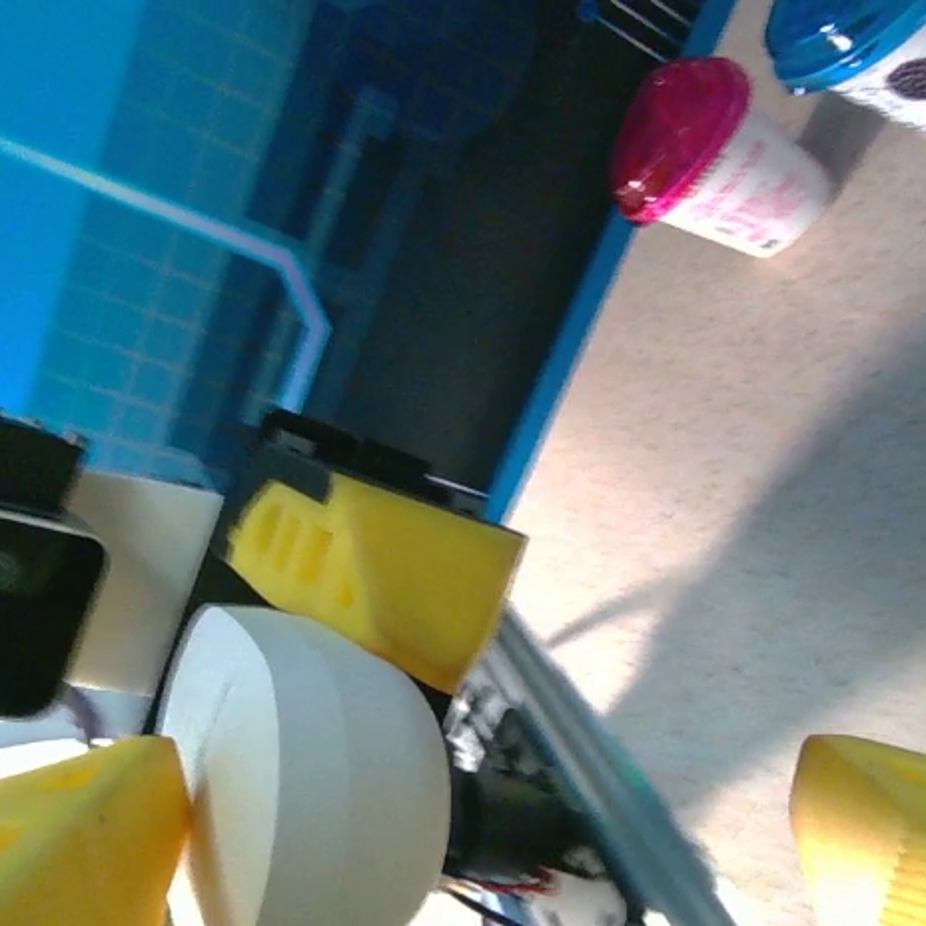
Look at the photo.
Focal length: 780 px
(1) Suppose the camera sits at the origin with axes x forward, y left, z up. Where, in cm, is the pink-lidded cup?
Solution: (42.0, -12.2, 17.4)
